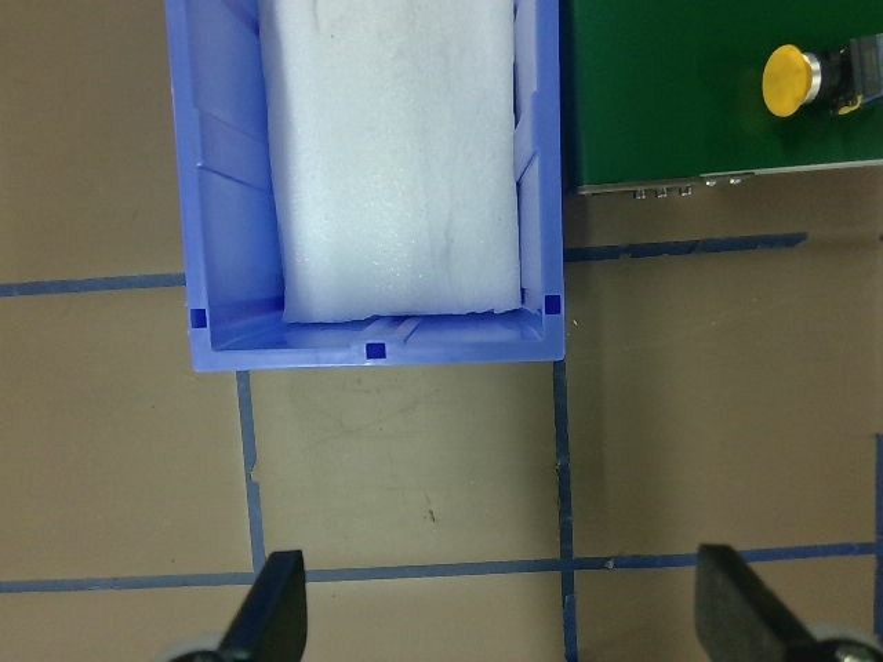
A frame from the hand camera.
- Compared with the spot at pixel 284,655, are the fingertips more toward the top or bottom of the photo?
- The fingertips are closer to the top edge than the spot at pixel 284,655.
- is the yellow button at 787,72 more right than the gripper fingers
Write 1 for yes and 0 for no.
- 1
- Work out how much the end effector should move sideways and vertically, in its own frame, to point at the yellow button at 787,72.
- Move the gripper 7.3 inches right and 7.3 inches up.
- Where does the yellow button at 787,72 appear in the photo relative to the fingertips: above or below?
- The yellow button at 787,72 appears above the fingertips in the photo.
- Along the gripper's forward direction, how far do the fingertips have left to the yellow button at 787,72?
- Around 9.0 inches to go.
